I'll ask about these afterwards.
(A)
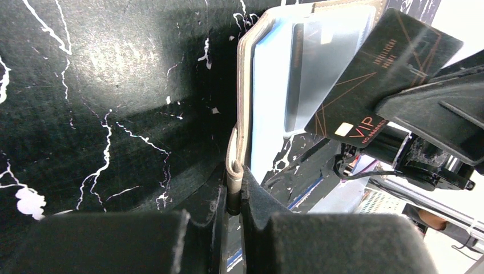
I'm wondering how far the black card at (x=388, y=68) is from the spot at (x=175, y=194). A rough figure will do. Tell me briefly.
I get 151 mm.
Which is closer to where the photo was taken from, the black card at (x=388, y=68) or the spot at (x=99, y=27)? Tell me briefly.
The spot at (x=99, y=27) sits closer.
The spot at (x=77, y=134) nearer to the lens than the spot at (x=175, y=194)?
yes
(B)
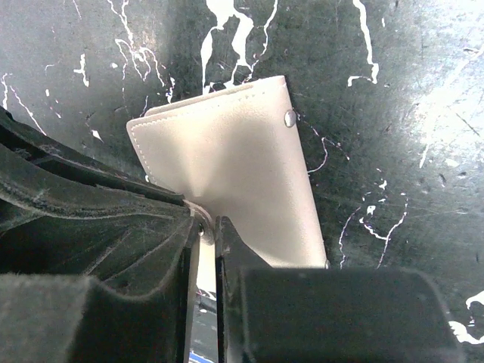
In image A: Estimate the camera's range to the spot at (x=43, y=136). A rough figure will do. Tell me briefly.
The camera is 91 mm from the spot at (x=43, y=136).
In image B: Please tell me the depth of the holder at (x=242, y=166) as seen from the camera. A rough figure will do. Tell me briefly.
Approximately 137 mm.
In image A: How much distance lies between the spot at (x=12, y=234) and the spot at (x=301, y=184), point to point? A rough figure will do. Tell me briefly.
My estimate is 282 mm.
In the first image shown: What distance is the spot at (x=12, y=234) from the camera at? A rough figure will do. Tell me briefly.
Roughly 97 mm.
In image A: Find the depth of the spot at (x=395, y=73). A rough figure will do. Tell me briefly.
Around 148 mm.
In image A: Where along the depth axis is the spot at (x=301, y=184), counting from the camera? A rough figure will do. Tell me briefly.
It's 319 mm away.
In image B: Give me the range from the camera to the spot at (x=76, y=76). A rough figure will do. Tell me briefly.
163 mm or so.
